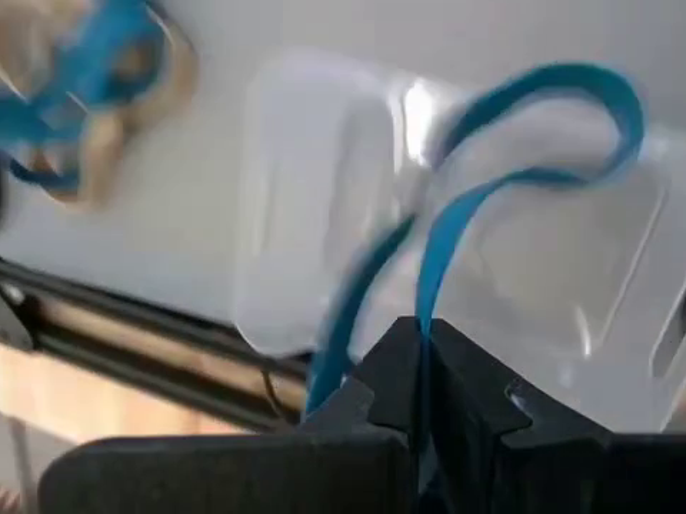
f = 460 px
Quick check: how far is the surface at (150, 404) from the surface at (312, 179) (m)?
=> Roughly 0.219 m in a straight line.
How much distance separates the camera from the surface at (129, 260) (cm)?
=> 34.1 cm, roughly.
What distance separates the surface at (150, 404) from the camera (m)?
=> Close to 0.359 m.
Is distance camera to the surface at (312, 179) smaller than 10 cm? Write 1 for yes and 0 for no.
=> 0
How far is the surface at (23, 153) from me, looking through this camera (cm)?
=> Its depth is about 30.6 cm.
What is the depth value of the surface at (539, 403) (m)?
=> The depth is 0.064 m.
